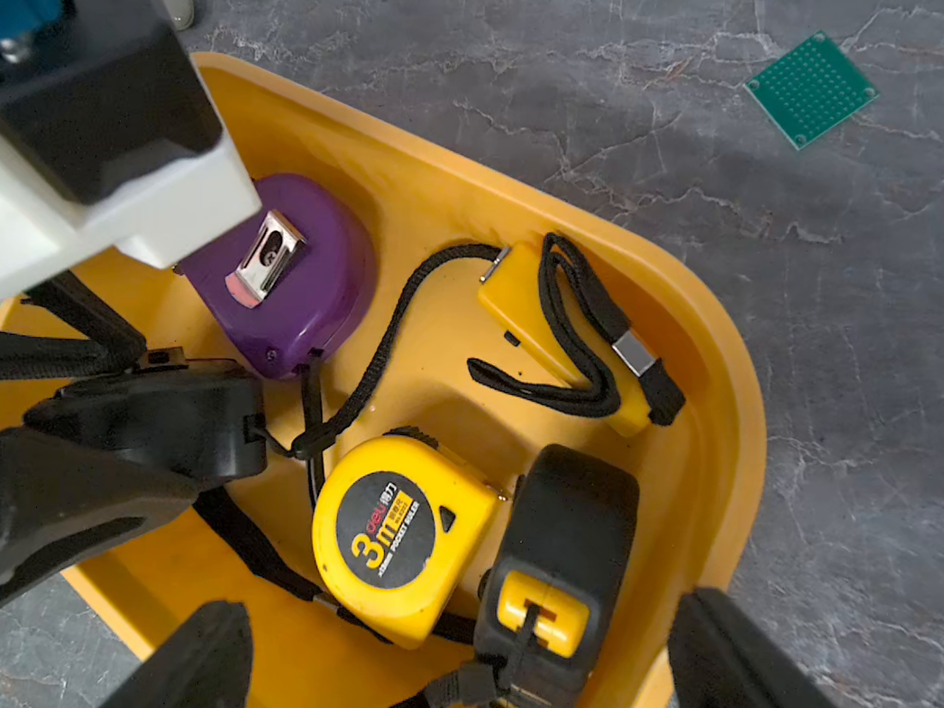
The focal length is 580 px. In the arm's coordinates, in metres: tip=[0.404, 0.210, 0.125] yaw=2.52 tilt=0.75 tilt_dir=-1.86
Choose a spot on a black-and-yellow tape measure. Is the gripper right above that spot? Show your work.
Black-and-yellow tape measure: pixel (556, 574)
Spot straight below the gripper: (524, 583)
Offset right in the image ≈ 0.008 m
Offset up in the image ≈ 0.002 m
Image right, in the arm's axes = (cos(yaw), sin(yaw)) = (cos(2.52), sin(2.52)) = (-0.813, 0.582)
Image up, in the arm's axes = (-sin(yaw), cos(yaw)) = (-0.582, -0.813)
Move = offset right · image right + offset up · image up = 0.008 · (-0.813, 0.582) + 0.002 · (-0.582, -0.813) = (-0.008, 0.003) m
Target = tip + move = (0.404, 0.210) + (-0.008, 0.003) = (0.396, 0.213) m
Distance to move = √((-0.008)² + 0.003²) = 0.009 m
Lined up (within 0.02 m)? 0.009 < 0.02, so yes
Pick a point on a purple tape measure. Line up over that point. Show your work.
Purple tape measure: pixel (288, 280)
Spot straight below the gripper: (524, 583)
Offset right in the image ≈ -0.096 m
Offset up in the image ≈ 0.091 m
Image right, in the arm's axes = (cos(yaw), sin(yaw)) = (cos(2.52), sin(2.52)) = (-0.813, 0.582)
Image up, in the arm's axes = (-sin(yaw), cos(yaw)) = (-0.582, -0.813)
Move = offset right · image right + offset up · image up = -0.096 · (-0.813, 0.582) + 0.091 · (-0.582, -0.813) = (0.025, -0.130) m
Target = tip + move = (0.404, 0.210) + (0.025, -0.130) = (0.429, 0.080) m
Distance to move = √(0.025² + (-0.130)²) = 0.132 m
Lined up before moving (within 0.02 m)? 0.132 ≥ 0.02, so no
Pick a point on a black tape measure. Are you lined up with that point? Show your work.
Black tape measure: pixel (158, 414)
Spot straight below the gripper: (524, 583)
Offset right in the image ≈ -0.129 m
Offset up in the image ≈ 0.041 m
Image right, in the arm's axes = (cos(yaw), sin(yaw)) = (cos(2.52), sin(2.52)) = (-0.813, 0.582)
Image up, in the arm's axes = (-sin(yaw), cos(yaw)) = (-0.582, -0.813)
Move = offset right · image right + offset up · image up = -0.129 · (-0.813, 0.582) + 0.041 · (-0.582, -0.813) = (0.081, -0.108) m
Target = tip + move = (0.404, 0.210) + (0.081, -0.108) = (0.485, 0.102) m
Distance to move = √(0.081² + (-0.108)²) = 0.135 m
Lined up (within 0.02 m)? 0.135 ≥ 0.02, so no
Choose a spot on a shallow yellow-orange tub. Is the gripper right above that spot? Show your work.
Shallow yellow-orange tub: pixel (734, 369)
Spot straight below the gripper: (524, 583)
Offset right in the image ≈ 0.052 m
Offset up in the image ≈ 0.049 m
Image right, in the arm's axes = (cos(yaw), sin(yaw)) = (cos(2.52), sin(2.52)) = (-0.813, 0.582)
Image up, in the arm's axes = (-sin(yaw), cos(yaw)) = (-0.582, -0.813)
Move = offset right · image right + offset up · image up = 0.052 · (-0.813, 0.582) + 0.049 · (-0.582, -0.813) = (-0.071, -0.010) m
Target = tip + move = (0.404, 0.210) + (-0.071, -0.010) = (0.333, 0.200) m
Distance to move = √((-0.071)² + (-0.010)²) = 0.072 m
Lined up (within 0.02 m)? 0.072 ≥ 0.02, so no
